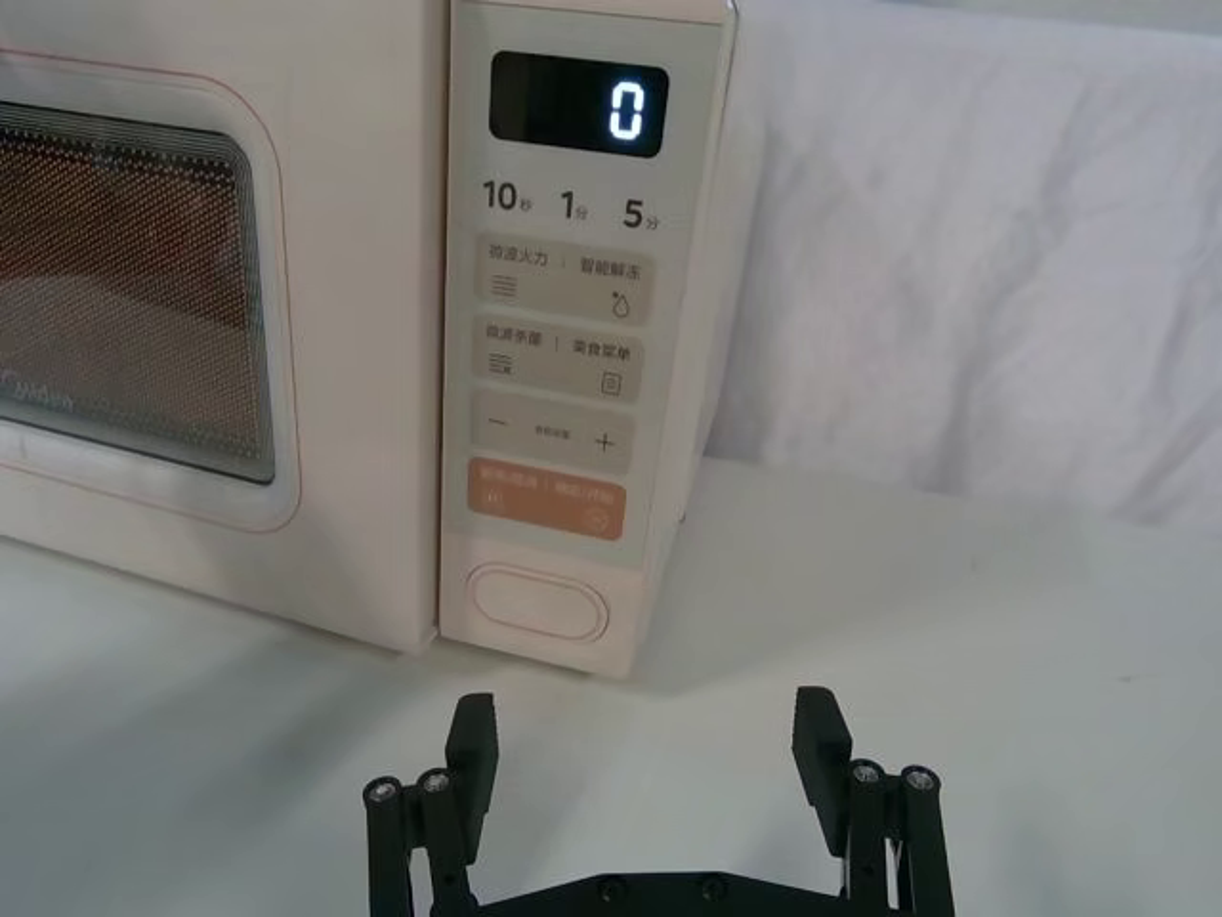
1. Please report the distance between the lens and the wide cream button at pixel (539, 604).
Roughly 0.293 metres
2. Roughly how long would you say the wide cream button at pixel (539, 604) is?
Roughly 0.057 metres
